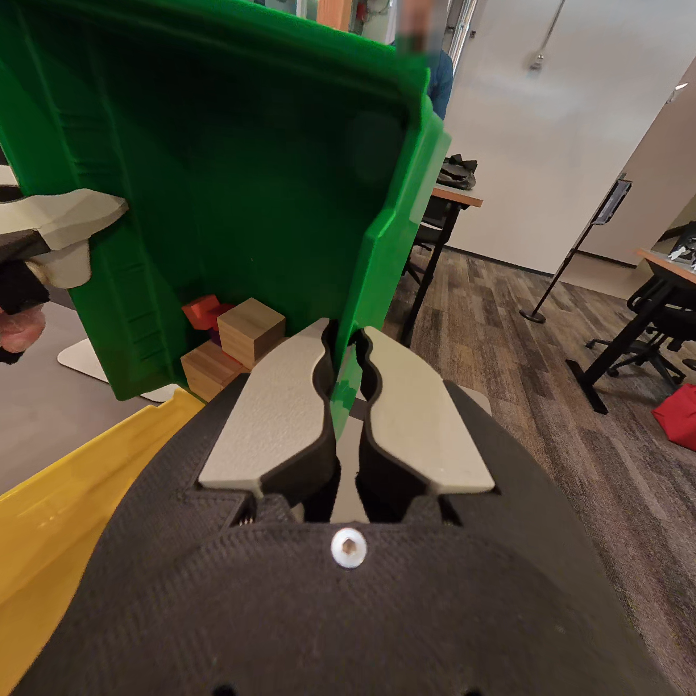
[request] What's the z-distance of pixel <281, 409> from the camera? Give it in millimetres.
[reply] 81 mm
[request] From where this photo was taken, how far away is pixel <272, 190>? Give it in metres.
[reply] 0.19 m
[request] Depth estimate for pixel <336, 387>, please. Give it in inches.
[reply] 5 in
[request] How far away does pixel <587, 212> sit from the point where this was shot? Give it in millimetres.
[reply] 3655 mm
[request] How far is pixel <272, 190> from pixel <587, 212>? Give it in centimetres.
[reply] 488 cm
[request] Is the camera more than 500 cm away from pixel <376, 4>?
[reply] no
